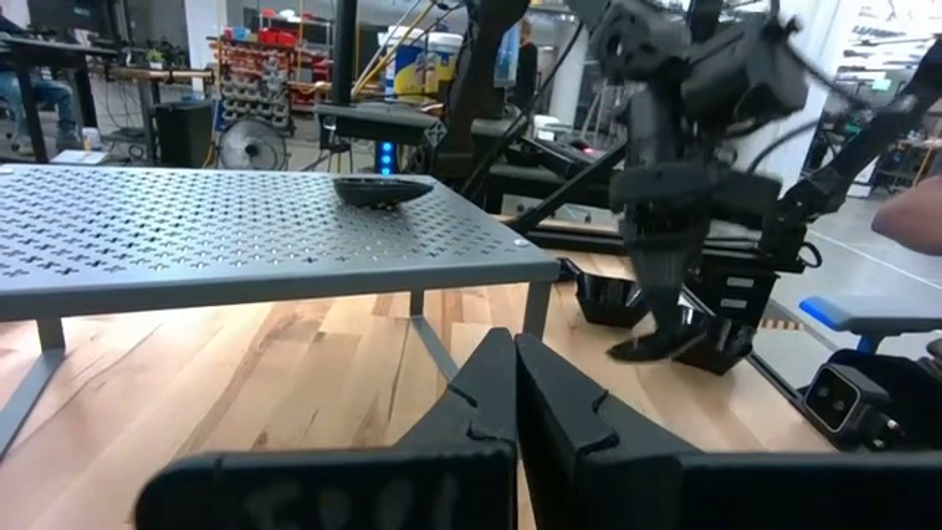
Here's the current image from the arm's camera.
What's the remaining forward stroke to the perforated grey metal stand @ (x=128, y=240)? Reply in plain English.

The gripper's remaining advance to be level with the perforated grey metal stand @ (x=128, y=240) is 12.7 centimetres.

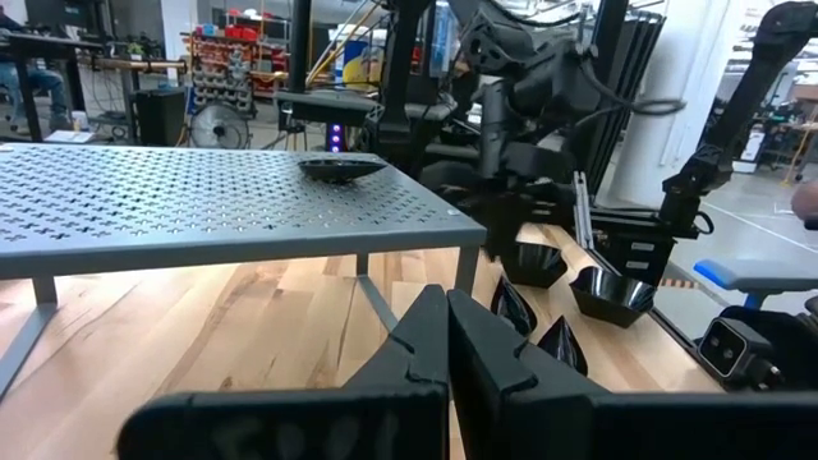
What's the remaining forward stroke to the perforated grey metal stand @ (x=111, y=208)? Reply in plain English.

The gripper's remaining advance to be level with the perforated grey metal stand @ (x=111, y=208) is 12.9 centimetres.

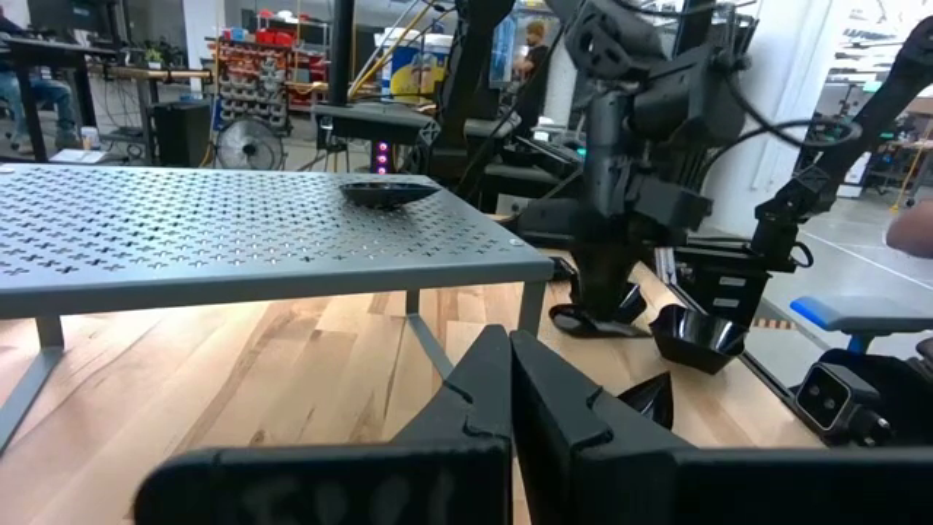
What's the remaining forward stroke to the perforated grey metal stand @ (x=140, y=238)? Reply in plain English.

The gripper's remaining advance to be level with the perforated grey metal stand @ (x=140, y=238) is 13.1 centimetres.

